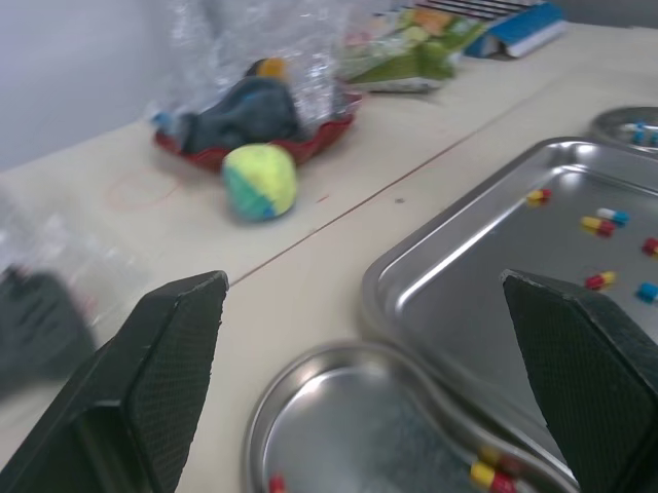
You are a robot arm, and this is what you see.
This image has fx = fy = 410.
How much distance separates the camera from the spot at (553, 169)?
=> 15.2 in
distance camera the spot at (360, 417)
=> 8.8 in
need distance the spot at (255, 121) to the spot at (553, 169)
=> 11.6 in
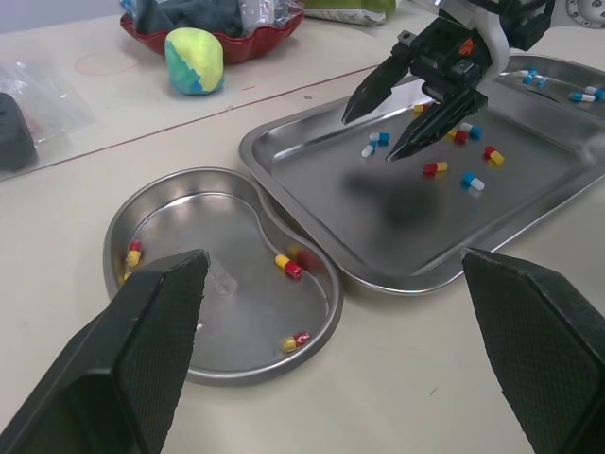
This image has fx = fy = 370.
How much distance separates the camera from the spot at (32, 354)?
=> 7.8 in
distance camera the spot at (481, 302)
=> 3.5 in
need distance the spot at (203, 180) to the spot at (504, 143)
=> 11.1 in
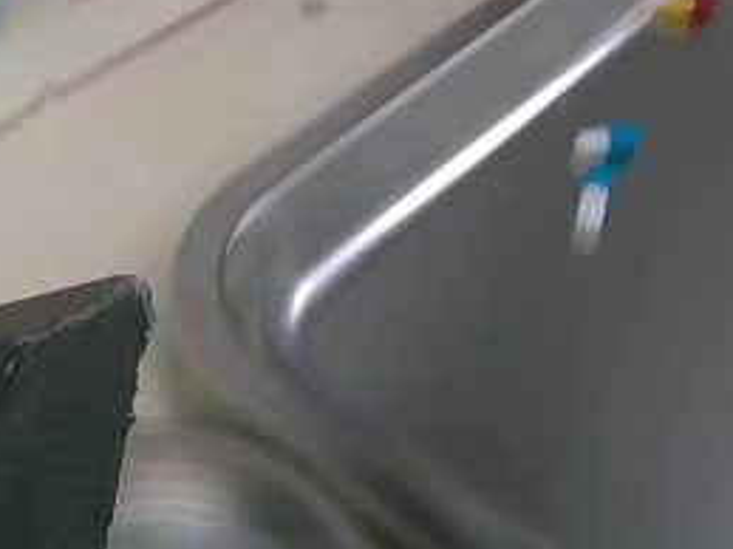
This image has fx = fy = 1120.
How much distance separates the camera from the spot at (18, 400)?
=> 3.0 in
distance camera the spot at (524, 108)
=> 12.8 in
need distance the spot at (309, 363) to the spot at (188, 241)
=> 1.6 in
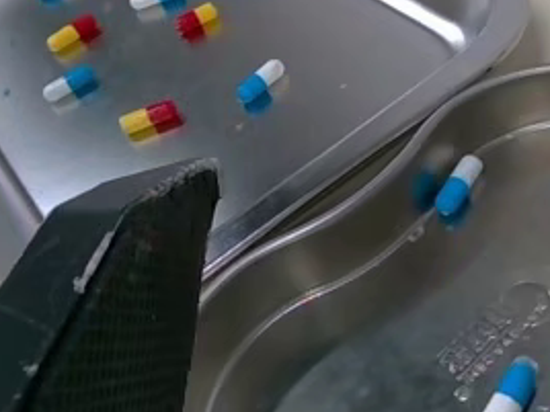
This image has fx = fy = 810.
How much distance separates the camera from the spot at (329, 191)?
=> 9.3 in
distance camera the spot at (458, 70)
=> 9.9 in
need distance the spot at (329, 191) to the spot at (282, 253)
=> 0.9 in
